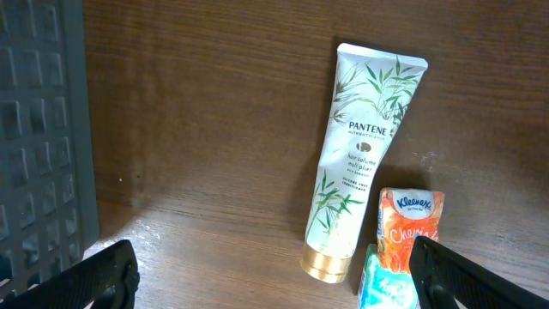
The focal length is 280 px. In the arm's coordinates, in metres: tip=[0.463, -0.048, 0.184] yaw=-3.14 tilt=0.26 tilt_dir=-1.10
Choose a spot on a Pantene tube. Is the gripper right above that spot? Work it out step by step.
Pantene tube: at (378, 75)
Where the gripper would land: (297, 147)
Offset right in the picture ~ 0.068 m
Offset up in the picture ~ 0.068 m
Picture right, in the arm's axes = (cos(yaw), sin(yaw)) = (cos(-3.14), sin(-3.14)) = (-1.000, -0.002)
Picture up, in the arm's axes = (-sin(yaw), cos(yaw)) = (0.002, -1.000)
Move = offset right * picture right + offset up * picture up = 0.068 * (-1.000, -0.002) + 0.068 * (0.002, -1.000) = (-0.068, -0.068) m
Goal = tip + move = (0.463, -0.048) + (-0.068, -0.068) = (0.395, -0.116) m
Length of the move = sqrt((-0.068)**2 + (-0.068)**2) = 0.096 m
Lined up (within 0.02 m)? 0.096 >= 0.02, so no
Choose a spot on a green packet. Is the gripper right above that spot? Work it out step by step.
Green packet: at (388, 288)
Where the gripper would land: (297, 147)
Offset right in the picture ~ 0.095 m
Offset up in the picture ~ -0.134 m
Picture right, in the arm's axes = (cos(yaw), sin(yaw)) = (cos(-3.14), sin(-3.14)) = (-1.000, -0.002)
Picture up, in the arm's axes = (-sin(yaw), cos(yaw)) = (0.002, -1.000)
Move = offset right * picture right + offset up * picture up = 0.095 * (-1.000, -0.002) + (-0.134) * (0.002, -1.000) = (-0.095, 0.134) m
Goal = tip + move = (0.463, -0.048) + (-0.095, 0.134) = (0.368, 0.086) m
Length of the move = sqrt((-0.095)**2 + 0.134**2) = 0.164 m
Lined up (within 0.02 m)? 0.164 >= 0.02, so no
